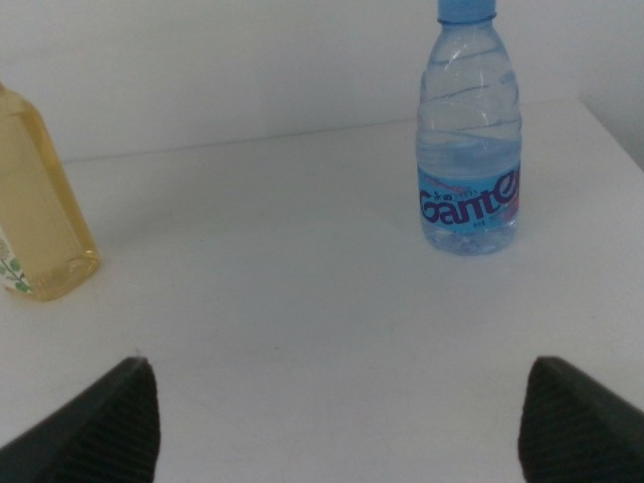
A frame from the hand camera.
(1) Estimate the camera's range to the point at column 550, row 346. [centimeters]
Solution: 32.8 cm
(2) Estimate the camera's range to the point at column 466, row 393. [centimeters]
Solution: 30.8 cm
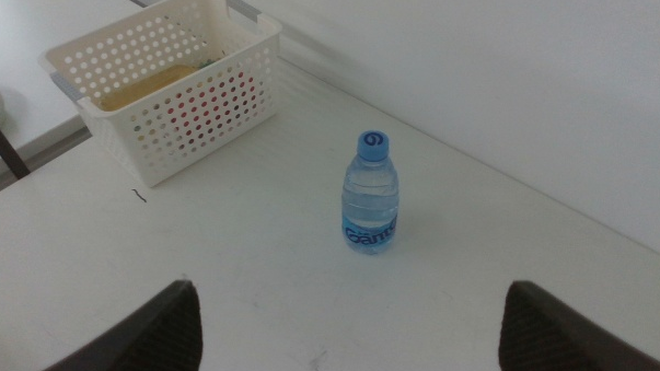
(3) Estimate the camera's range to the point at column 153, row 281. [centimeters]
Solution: 56.0 cm
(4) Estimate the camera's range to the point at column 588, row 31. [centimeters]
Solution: 50.7 cm
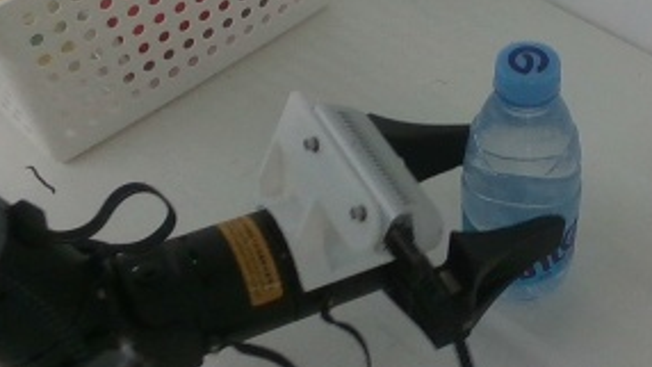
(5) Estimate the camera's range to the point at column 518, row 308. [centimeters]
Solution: 57.9 cm
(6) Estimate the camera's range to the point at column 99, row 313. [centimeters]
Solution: 41.4 cm
